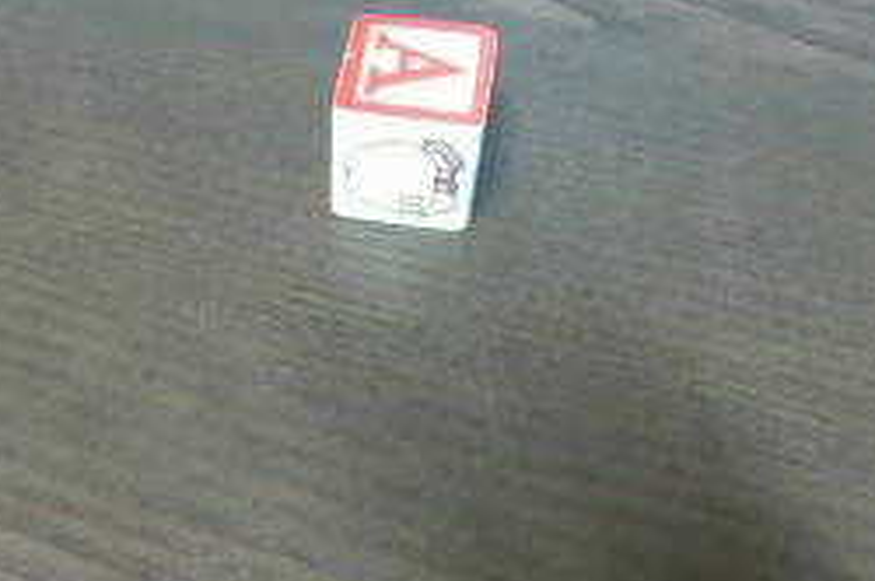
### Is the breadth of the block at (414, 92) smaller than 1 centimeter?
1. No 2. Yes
1

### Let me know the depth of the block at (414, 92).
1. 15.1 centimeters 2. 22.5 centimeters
2

